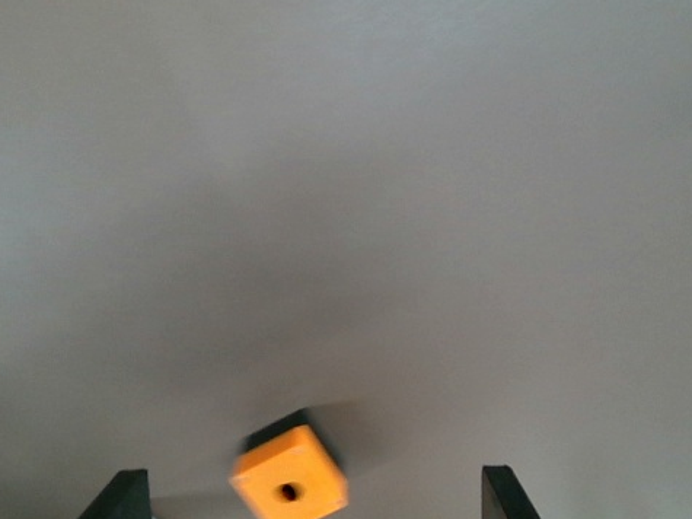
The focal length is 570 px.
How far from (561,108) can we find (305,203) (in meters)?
0.23

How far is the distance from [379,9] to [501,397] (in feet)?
1.22

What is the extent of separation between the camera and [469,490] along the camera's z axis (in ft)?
1.90

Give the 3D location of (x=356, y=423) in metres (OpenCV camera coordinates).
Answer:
(0.010, 0.163, 0.556)

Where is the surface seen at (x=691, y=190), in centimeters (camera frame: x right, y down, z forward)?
(30.5, -6.1, 49.2)

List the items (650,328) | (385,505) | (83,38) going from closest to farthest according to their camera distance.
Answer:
(83,38) → (650,328) → (385,505)

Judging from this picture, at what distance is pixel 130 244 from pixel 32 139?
116mm

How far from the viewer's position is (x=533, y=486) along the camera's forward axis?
1.901 feet

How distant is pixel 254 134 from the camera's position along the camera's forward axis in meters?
0.48

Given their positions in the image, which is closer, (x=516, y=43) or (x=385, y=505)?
(x=516, y=43)

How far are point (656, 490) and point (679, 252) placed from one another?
26.2 cm

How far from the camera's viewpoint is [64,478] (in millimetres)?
572

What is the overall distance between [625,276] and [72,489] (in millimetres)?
587

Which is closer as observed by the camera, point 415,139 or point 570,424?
point 415,139

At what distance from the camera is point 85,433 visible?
1.828 feet

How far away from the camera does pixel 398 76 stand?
464mm

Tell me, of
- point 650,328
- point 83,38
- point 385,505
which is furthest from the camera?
point 385,505

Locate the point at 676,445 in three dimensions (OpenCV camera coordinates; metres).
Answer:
(0.340, 0.191, 0.567)

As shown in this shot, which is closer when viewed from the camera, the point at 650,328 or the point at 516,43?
the point at 516,43

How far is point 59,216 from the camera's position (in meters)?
0.49

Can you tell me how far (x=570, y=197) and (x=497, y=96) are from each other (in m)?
0.11

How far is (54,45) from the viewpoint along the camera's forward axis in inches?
17.94

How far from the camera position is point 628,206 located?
49.5 centimetres
